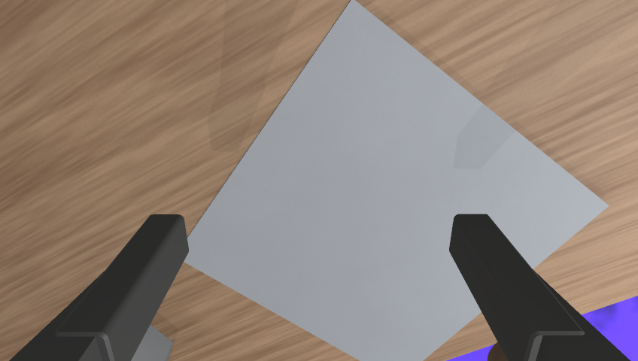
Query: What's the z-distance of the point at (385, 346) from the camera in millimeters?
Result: roughly 167 millimetres
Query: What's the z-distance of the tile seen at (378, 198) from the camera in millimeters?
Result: roughly 138 millimetres
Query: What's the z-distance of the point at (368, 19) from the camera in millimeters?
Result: roughly 114 millimetres
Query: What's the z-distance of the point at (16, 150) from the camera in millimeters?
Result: roughly 140 millimetres
